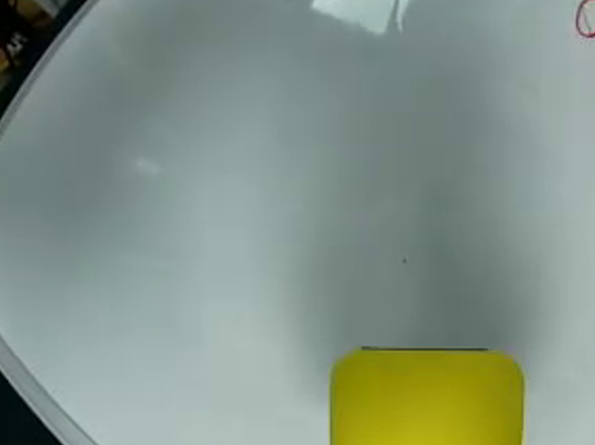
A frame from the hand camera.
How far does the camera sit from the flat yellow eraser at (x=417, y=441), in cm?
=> 9.5
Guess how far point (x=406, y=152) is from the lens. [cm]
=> 19.3
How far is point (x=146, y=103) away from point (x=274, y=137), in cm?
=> 8.6
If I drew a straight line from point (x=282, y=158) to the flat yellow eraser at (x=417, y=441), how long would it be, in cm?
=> 14.4
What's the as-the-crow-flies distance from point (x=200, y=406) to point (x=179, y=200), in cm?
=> 9.7
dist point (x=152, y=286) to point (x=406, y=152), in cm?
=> 13.4
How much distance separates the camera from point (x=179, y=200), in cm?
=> 21.6
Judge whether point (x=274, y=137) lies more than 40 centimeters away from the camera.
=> No.
